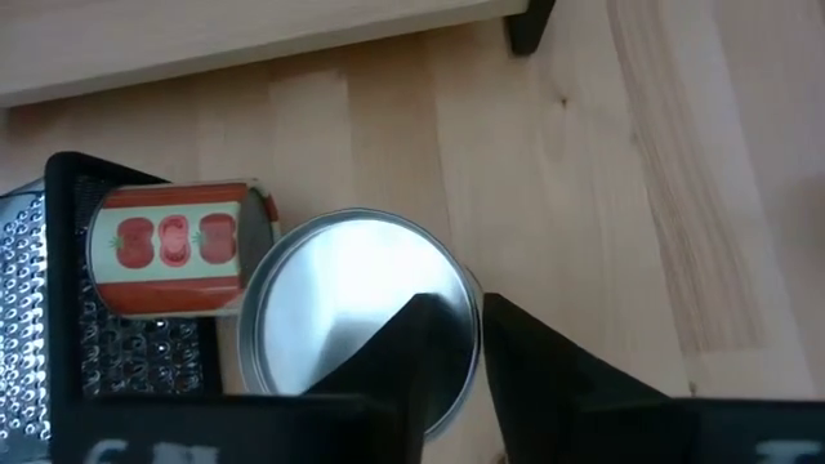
Is the claw currently positioned right of the small tomato can at <182, 236>?
=> Yes
Is the round silver-topped can at <344, 270> within 2 cm of the gripper's fingertips in a straight line?
=> No
